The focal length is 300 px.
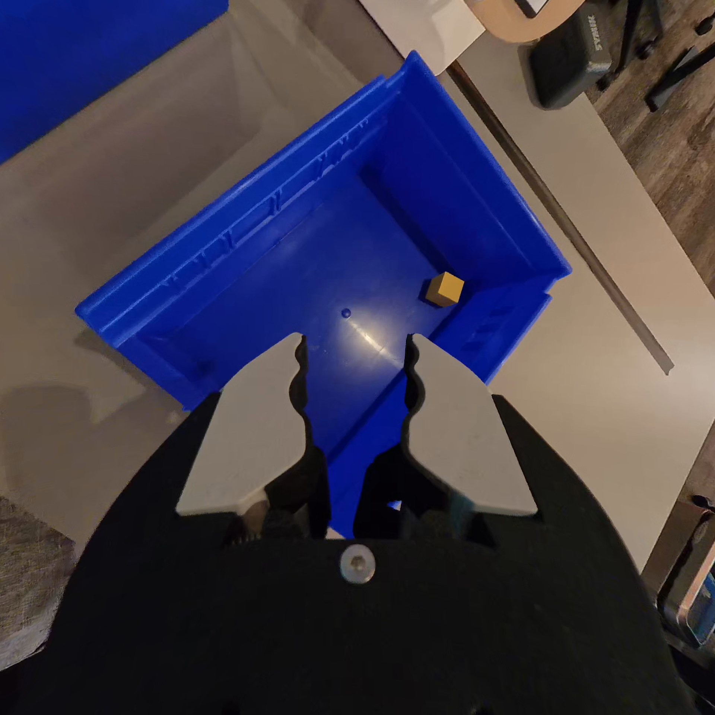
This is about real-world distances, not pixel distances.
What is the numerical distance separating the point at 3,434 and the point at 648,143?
2528 millimetres

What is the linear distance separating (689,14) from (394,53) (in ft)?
9.35

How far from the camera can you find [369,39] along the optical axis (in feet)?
1.04

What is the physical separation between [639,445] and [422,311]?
38.8 cm

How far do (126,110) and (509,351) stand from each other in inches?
14.50

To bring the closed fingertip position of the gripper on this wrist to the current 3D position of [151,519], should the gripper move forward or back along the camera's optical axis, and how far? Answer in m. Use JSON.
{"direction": "back", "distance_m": 0.085}

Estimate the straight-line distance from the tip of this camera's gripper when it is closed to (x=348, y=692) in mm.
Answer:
118

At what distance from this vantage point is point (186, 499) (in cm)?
6.3

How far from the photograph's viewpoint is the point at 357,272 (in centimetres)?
30.5

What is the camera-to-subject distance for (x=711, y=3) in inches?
70.65

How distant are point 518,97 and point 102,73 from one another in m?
0.44

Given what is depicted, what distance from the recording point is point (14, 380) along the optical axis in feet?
0.72

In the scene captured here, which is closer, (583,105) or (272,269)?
(272,269)

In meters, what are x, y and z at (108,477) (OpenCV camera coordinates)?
(-0.196, 0.095, 0.236)

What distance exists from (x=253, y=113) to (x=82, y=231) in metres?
0.18

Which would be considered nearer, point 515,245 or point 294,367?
point 294,367

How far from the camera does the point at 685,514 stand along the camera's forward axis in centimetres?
113.2

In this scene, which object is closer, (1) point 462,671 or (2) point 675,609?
(1) point 462,671

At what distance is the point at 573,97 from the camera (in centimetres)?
38.2

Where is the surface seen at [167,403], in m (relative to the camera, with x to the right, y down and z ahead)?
(-0.159, 0.038, 0.250)

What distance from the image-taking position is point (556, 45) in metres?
0.36

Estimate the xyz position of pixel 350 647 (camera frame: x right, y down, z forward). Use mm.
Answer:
(-1, 40, 41)

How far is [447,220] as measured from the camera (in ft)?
0.98

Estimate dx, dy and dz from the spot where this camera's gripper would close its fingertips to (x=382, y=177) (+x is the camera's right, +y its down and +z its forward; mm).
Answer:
(26, -179, 167)

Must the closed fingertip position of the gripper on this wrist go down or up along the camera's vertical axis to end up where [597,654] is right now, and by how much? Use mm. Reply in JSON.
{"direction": "down", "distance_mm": 49}

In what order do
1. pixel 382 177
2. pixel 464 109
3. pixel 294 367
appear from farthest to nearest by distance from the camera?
pixel 464 109 > pixel 382 177 > pixel 294 367

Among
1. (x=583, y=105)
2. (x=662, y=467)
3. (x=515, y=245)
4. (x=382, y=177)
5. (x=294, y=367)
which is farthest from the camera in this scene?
(x=662, y=467)
